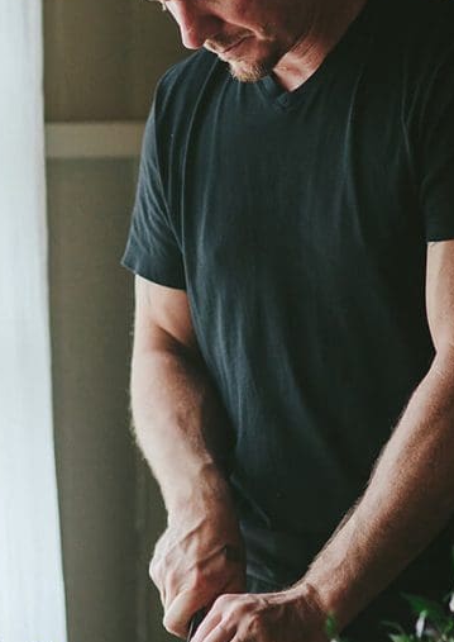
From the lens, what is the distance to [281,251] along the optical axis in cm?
235

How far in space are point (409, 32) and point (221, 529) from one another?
711 millimetres

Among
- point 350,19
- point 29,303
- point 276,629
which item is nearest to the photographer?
point 276,629

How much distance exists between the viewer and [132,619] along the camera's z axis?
3.61 m

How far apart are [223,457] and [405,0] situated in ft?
2.33

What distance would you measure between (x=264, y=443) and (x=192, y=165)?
0.42m

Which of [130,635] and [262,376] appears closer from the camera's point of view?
[262,376]

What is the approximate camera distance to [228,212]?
2.41 metres

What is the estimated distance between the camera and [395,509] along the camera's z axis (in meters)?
2.09

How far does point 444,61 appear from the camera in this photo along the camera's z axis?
220 cm

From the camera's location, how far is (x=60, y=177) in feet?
11.3

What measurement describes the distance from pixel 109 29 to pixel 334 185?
142 centimetres

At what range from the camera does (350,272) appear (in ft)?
7.50

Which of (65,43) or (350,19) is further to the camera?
(65,43)

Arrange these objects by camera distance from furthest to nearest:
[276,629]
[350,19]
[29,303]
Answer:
[29,303]
[350,19]
[276,629]

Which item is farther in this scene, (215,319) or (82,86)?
(82,86)

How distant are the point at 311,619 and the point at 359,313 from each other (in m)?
0.47

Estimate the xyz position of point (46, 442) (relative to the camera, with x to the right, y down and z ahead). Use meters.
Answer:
(-0.35, 0.24, 3.25)

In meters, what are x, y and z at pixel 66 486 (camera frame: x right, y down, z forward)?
(-0.33, 0.34, 3.49)

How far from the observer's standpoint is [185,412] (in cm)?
247

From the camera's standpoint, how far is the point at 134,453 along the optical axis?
3.61m

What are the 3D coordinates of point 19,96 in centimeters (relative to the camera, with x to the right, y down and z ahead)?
(-39, -42, 319)

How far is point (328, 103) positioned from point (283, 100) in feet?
0.26
